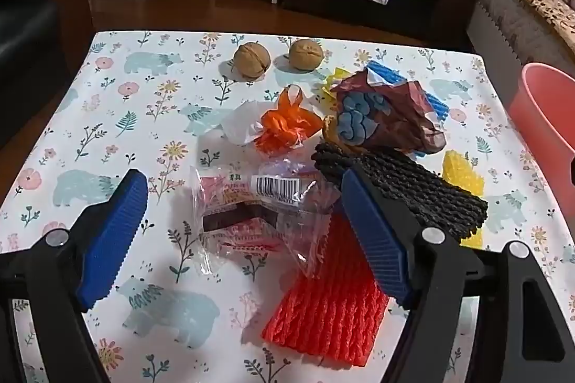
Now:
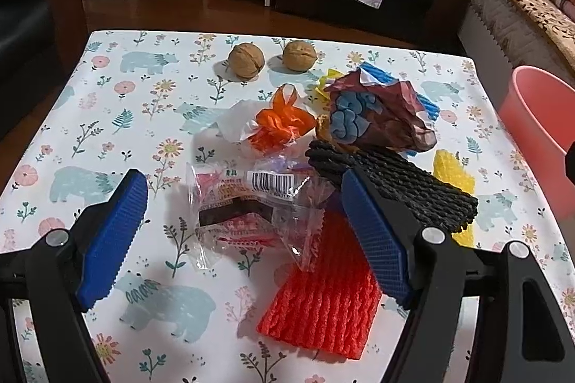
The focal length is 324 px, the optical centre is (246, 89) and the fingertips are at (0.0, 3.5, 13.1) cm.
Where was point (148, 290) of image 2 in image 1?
[151, 295]
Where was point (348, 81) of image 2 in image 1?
[355, 81]
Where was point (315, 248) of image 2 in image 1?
[321, 254]
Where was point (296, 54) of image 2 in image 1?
[302, 53]
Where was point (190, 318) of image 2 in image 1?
[194, 323]
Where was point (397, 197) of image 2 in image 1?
[404, 201]
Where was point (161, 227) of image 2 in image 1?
[165, 231]
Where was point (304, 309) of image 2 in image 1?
[309, 316]
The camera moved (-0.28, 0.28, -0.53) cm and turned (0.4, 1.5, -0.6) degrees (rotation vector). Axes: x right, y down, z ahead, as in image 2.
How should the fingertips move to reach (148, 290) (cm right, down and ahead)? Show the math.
Match in image 1: (151, 295)
Lens distortion: too large to triangulate
Depth by eye ≈ 16.8 cm
Right of the camera ≈ -6.2 cm
Down from the camera ≈ 12.6 cm
From the fingertips = (right, down, depth) - fingertips = (-6.2, 12.6, 16.8) - (0.0, 3.5, 13.1) = (-6.2, 9.1, 3.7) cm
Between the fingers? no
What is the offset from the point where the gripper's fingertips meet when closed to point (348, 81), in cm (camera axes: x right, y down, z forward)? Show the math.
Match in image 1: (355, 81)
Lens distortion: small
Corrected for the turn = (355, 81) rotated by (-0.4, -1.5, 0.6) degrees = (346, 84)
Shift in y = 84 - 81 = 3 px, too small to triangulate
Depth by eye ≈ 21.5 cm
Right of the camera ≈ 7.0 cm
Down from the camera ≈ -0.6 cm
From the fingertips = (right, down, depth) - fingertips = (7.0, -0.6, 21.5) - (0.0, 3.5, 13.1) = (7.0, -4.1, 8.4) cm
Between the fingers? no
